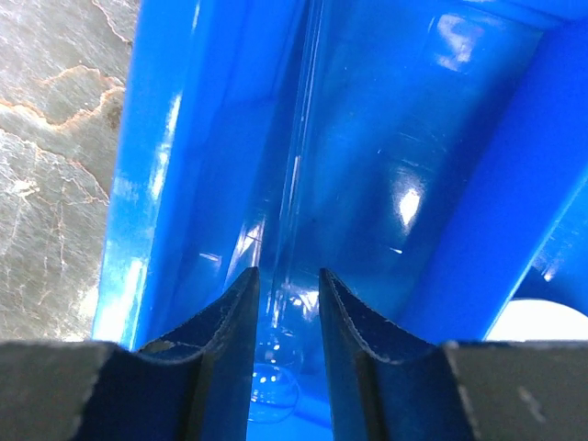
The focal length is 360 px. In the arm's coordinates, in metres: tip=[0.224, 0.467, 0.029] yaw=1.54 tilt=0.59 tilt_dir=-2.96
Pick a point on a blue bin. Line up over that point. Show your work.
Blue bin: pixel (392, 144)
Going straight down, the gripper lands at: (291, 260)
Offset right in the image ≈ 0.039 m
Offset up in the image ≈ 0.051 m
Image right, in the arm's axes = (cos(yaw), sin(yaw)) = (cos(1.54), sin(1.54)) = (0.031, 1.000)
Image up, in the arm's axes = (-sin(yaw), cos(yaw)) = (-1.000, 0.031)
Move = offset right * image right + offset up * image up = 0.039 * (0.031, 1.000) + 0.051 * (-1.000, 0.031) = (-0.050, 0.041) m
New position = tip + move = (0.224, 0.467) + (-0.050, 0.041) = (0.174, 0.508) m
Length of the move = sqrt((-0.050)^2 + 0.041^2) = 0.065 m
Lined up before moving (within 0.02 m)? 0.065 >= 0.02, so no
